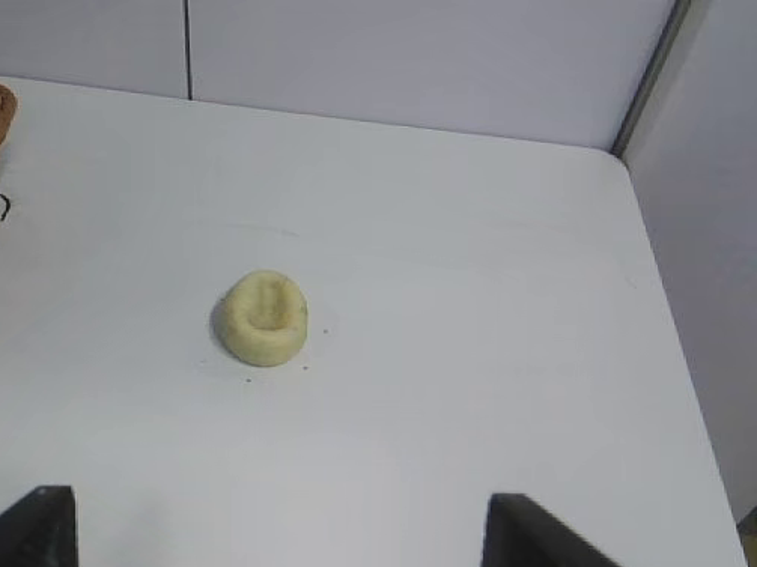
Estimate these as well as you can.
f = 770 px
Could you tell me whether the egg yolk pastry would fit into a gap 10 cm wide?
Yes.
